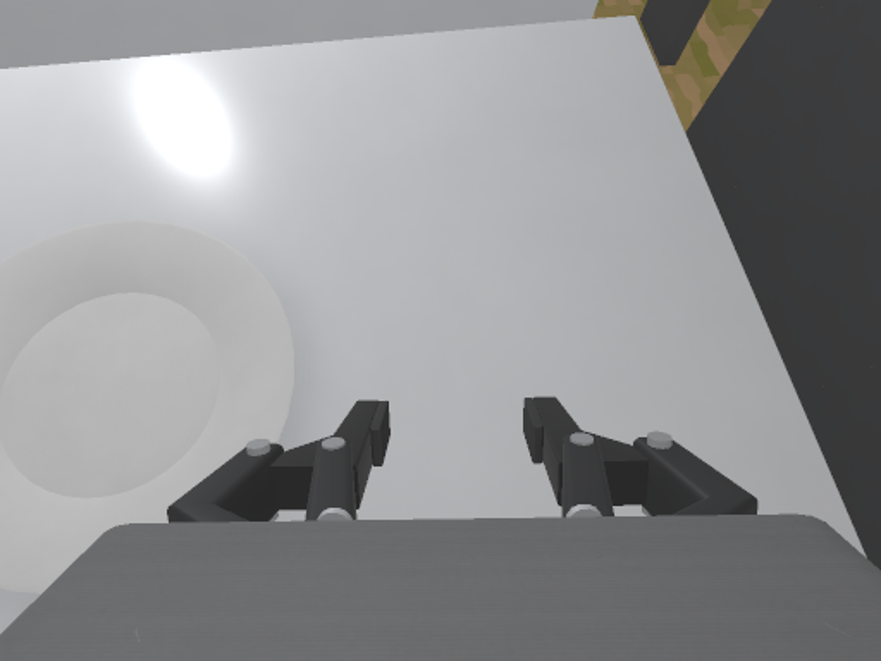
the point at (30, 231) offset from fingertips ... 29 centimeters to the left / 3 centimeters up / 24 centimeters forward
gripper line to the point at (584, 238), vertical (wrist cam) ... 2 centimeters up
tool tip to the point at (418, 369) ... 21 centimeters
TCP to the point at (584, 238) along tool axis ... 27 centimeters
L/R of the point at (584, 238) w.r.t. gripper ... right
